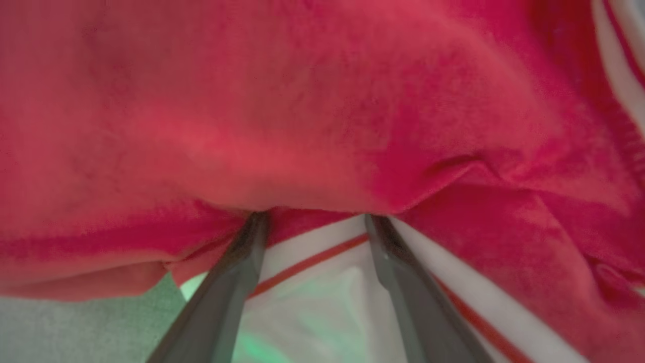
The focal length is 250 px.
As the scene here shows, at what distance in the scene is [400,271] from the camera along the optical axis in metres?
0.075

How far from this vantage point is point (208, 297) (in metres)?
0.064
